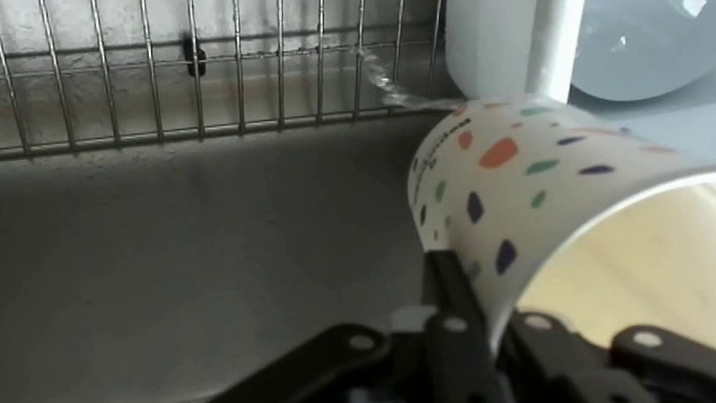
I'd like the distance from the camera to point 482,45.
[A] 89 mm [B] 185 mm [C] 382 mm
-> C
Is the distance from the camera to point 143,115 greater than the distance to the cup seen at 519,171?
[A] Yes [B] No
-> A
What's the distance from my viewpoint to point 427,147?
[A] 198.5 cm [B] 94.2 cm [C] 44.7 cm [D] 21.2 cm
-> D
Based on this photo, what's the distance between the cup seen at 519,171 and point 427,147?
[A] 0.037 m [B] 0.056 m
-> B
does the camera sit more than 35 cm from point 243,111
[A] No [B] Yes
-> B
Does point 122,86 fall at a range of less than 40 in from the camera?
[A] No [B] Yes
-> B
